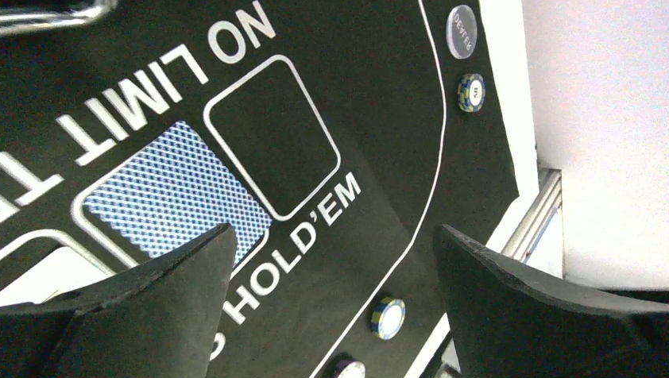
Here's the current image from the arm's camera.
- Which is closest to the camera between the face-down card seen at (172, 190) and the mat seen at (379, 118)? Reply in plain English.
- The nearer one is the face-down card.
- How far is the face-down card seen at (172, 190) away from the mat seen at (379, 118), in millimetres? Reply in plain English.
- Approximately 173 mm.
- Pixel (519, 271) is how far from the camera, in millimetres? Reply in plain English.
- Roughly 89 mm.
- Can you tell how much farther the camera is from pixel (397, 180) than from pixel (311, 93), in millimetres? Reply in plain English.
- Something like 78 mm.
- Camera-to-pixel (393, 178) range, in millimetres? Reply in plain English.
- Maybe 311 mm.
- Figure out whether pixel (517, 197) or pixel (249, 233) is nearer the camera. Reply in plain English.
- Pixel (249, 233), it seems.
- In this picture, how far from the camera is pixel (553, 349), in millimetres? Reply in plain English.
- Looks like 65 mm.
